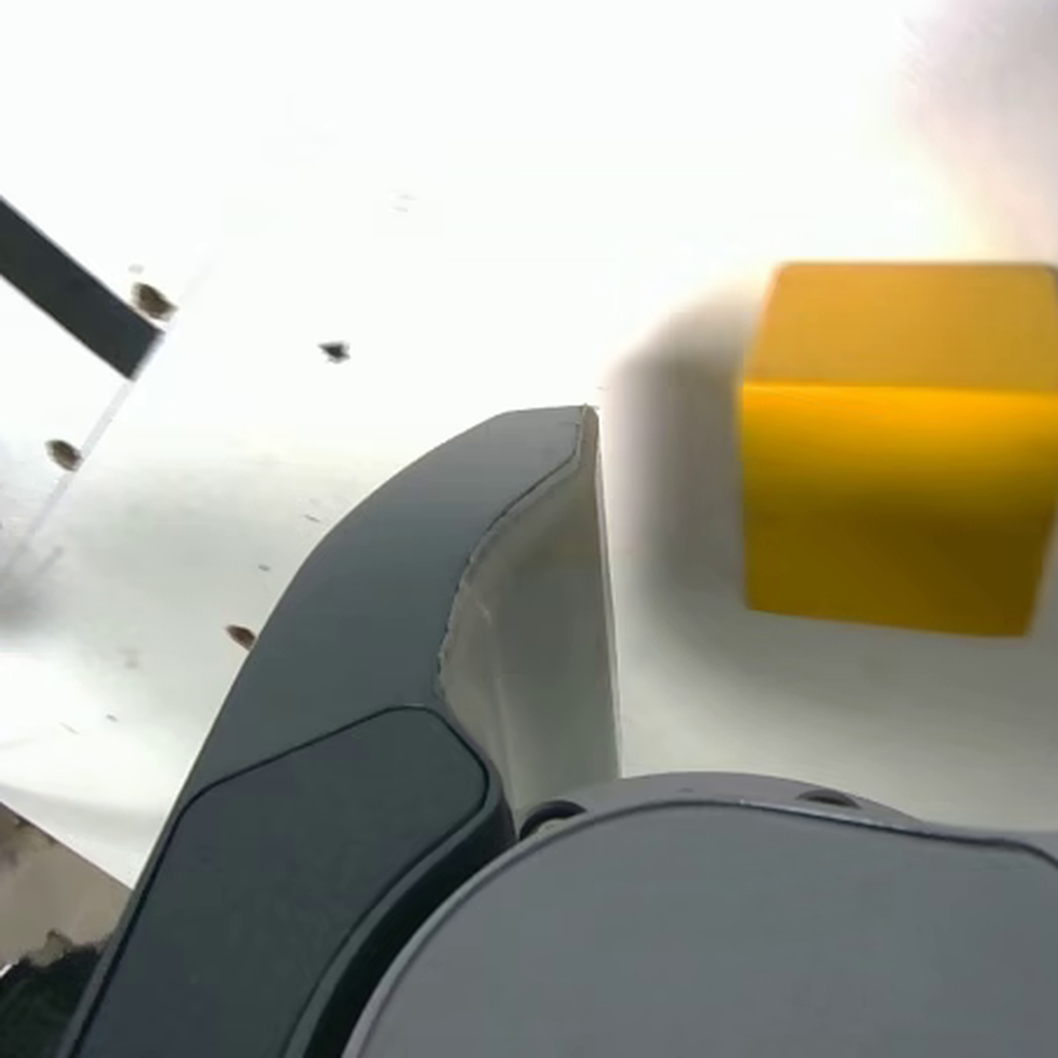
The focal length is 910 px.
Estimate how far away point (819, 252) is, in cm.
14.3
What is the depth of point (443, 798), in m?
0.067
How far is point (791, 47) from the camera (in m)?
0.127
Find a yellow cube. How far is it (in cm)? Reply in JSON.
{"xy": [907, 392], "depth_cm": 10.7}
